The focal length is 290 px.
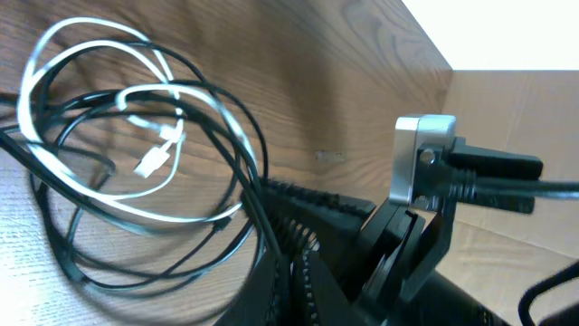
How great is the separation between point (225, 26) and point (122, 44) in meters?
0.102

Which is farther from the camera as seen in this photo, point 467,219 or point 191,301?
point 467,219

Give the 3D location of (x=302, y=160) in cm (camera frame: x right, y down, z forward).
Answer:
(1.6, -0.4, 43.1)

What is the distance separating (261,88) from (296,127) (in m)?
0.083

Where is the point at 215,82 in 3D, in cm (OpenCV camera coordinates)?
(-7.7, -8.2, 29.9)

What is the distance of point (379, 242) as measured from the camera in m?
0.149

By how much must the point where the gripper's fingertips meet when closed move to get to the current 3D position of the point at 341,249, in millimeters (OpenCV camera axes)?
(25, 9, 49)

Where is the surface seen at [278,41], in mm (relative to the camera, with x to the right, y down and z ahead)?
(-16, -144, 345)

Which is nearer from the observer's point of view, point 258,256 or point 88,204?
point 88,204

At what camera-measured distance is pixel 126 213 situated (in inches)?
10.34

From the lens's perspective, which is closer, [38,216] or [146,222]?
[38,216]

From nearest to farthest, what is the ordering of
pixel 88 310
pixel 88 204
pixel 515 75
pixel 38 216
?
pixel 38 216 → pixel 88 204 → pixel 88 310 → pixel 515 75

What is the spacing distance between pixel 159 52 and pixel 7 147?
12.7 cm

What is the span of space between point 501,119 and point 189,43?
0.796 m

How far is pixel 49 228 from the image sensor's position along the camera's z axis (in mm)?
223

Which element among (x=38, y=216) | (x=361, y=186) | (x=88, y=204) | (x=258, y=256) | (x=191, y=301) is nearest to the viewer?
(x=38, y=216)

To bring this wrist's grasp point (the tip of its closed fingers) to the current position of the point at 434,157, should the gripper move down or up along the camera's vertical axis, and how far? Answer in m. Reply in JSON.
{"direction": "up", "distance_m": 0.036}

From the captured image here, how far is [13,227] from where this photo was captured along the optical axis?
0.208 meters

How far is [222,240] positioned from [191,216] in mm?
58

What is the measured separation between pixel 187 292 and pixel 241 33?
0.959 ft

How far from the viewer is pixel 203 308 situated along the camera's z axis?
35.5cm

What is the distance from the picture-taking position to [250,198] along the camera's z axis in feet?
0.610

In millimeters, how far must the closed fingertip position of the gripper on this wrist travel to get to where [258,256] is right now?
327

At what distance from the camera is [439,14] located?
0.562 metres

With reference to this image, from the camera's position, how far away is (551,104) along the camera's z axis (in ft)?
2.253

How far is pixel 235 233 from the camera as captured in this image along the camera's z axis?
36.7 cm

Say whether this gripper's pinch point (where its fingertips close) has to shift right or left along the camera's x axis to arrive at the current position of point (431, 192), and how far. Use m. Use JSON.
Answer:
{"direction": "right", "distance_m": 0.060}
